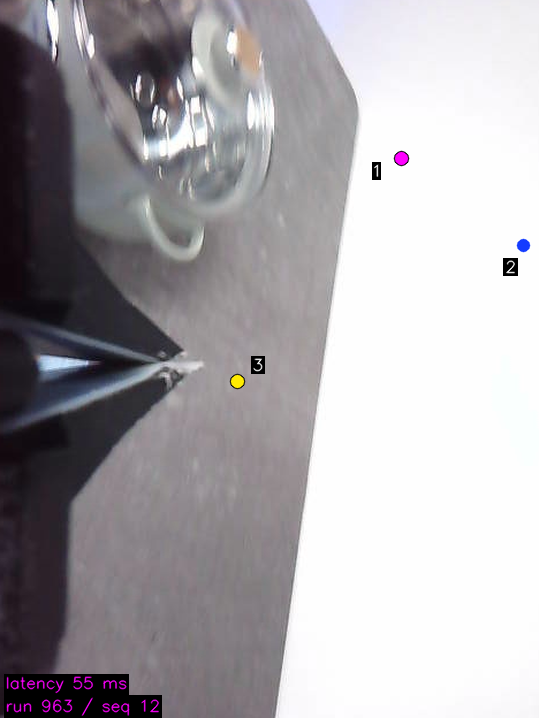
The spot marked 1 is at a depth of 100.0cm.
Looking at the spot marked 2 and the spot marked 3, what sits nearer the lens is the spot marked 3.
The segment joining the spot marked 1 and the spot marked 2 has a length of 32.1cm.
